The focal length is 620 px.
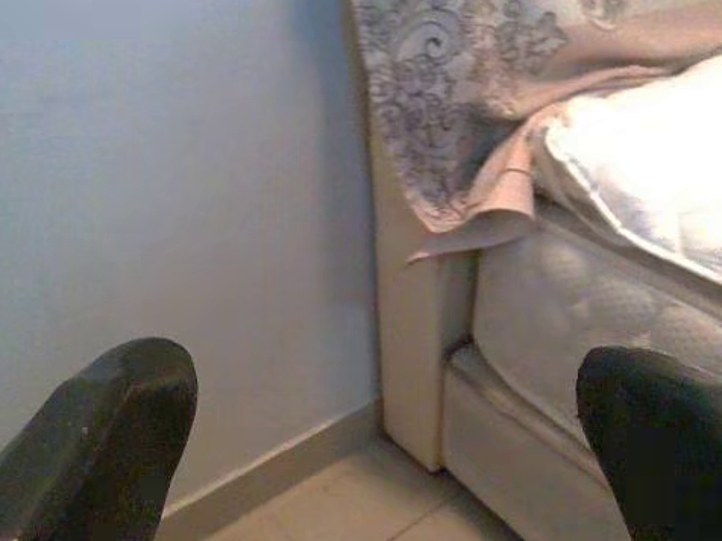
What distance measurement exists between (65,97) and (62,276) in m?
0.177

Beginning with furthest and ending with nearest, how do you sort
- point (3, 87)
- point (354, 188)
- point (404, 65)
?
1. point (354, 188)
2. point (404, 65)
3. point (3, 87)

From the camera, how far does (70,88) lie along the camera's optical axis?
1.843 feet

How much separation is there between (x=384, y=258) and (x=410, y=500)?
37.8 centimetres

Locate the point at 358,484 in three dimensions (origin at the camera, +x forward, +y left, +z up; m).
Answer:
(0.955, 0.004, -0.335)

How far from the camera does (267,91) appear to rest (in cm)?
67.7

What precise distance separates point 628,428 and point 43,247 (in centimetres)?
62.2

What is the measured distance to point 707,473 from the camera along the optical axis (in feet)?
0.230

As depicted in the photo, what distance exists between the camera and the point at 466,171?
0.694 metres

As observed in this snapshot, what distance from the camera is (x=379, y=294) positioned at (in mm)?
878

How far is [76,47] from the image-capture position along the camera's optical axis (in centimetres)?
55.3

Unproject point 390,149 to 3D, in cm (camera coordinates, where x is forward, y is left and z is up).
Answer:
(66.6, -3.1, 12.7)

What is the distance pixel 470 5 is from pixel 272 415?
1.908 ft

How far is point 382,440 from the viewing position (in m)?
1.024

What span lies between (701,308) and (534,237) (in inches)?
6.70

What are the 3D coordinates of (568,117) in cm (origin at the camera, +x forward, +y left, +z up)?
(66.0, -21.4, 15.7)

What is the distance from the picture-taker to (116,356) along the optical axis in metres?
0.088

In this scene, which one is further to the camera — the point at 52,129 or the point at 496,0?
the point at 496,0

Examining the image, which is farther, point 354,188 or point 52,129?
point 354,188

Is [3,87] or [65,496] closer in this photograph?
[65,496]

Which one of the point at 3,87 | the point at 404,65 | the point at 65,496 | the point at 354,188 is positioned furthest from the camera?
the point at 354,188

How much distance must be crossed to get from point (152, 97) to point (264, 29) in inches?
5.35

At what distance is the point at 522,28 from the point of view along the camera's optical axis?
26.13 inches
